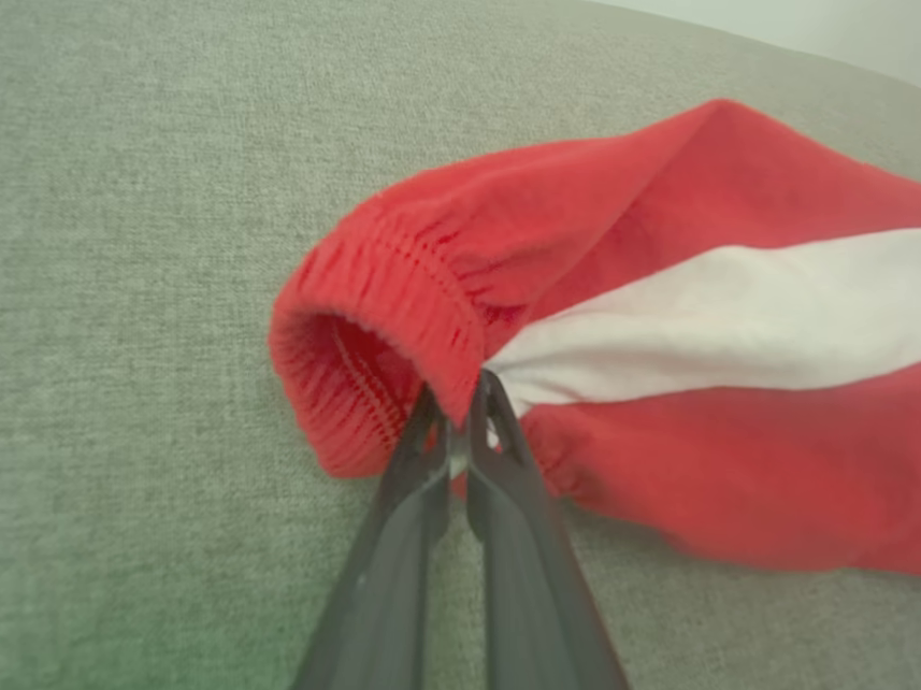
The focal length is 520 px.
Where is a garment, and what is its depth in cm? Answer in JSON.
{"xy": [811, 357], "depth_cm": 10.1}
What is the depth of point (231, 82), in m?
0.165
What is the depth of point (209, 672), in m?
0.089
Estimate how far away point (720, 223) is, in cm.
11.3
